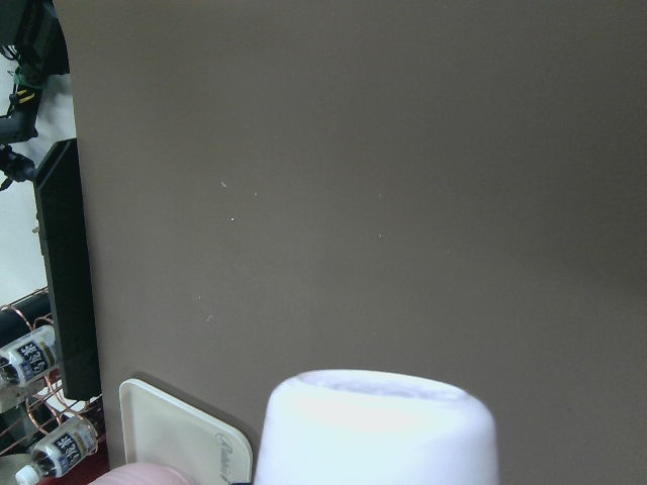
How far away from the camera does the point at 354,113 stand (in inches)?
14.99

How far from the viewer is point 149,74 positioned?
0.454 m

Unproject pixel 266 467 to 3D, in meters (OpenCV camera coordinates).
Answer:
(-0.012, 0.048, 0.101)

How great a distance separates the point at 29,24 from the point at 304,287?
15.27 inches

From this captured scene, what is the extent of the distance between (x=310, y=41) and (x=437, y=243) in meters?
0.192

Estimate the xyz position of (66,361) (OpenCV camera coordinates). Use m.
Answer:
(-0.352, 0.159, 0.641)

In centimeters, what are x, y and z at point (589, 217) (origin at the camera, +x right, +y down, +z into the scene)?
(18.9, -2.0, 33.4)

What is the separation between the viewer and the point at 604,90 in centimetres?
30.2

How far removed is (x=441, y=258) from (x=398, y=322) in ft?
0.260

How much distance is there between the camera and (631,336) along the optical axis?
35.0 cm

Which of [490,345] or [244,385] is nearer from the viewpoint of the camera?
[490,345]

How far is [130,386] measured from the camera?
65.6cm

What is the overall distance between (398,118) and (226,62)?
0.534ft

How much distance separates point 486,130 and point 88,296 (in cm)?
54.0

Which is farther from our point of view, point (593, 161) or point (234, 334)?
point (234, 334)

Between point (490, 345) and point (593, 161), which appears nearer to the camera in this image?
point (593, 161)

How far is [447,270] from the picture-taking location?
396 mm

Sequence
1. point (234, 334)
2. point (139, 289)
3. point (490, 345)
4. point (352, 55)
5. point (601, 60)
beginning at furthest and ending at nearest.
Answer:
point (139, 289), point (234, 334), point (490, 345), point (352, 55), point (601, 60)

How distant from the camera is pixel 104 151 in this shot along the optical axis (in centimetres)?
51.9

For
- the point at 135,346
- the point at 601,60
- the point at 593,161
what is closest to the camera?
the point at 601,60

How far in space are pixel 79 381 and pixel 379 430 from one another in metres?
0.704

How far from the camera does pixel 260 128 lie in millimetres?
423

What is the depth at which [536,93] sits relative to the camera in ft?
1.049
